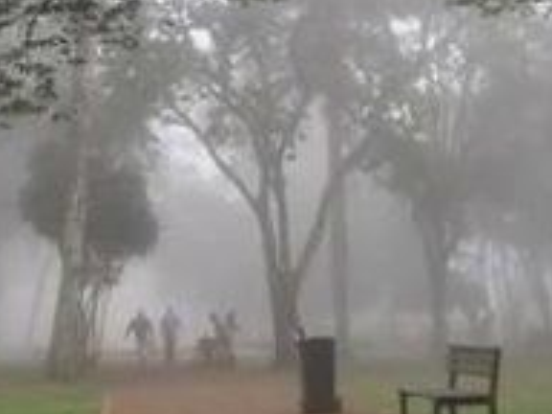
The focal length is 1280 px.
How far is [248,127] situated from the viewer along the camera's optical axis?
109 feet

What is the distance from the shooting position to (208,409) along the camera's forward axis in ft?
59.1

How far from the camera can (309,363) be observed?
53.8ft

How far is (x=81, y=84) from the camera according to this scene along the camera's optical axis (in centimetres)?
2767

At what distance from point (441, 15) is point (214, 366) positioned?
11807 millimetres

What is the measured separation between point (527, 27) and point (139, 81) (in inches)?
491

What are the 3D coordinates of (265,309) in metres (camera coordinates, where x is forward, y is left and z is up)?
(72.28, 0.58, -5.71)

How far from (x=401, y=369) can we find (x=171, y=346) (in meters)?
5.90

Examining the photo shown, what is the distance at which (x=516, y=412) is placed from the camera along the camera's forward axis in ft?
54.8

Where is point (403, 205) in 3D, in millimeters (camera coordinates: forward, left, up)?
(48068, -4787, 68)

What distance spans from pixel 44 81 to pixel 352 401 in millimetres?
11343

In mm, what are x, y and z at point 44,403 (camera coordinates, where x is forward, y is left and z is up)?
(19826, 3570, -3028)

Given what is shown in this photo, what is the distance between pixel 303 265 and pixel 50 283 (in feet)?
160

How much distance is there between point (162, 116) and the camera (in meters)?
33.6

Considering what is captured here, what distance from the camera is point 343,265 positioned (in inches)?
1554

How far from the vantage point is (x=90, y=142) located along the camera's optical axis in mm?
30146

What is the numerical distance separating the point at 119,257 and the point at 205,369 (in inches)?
144

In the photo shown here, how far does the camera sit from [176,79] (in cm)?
3162
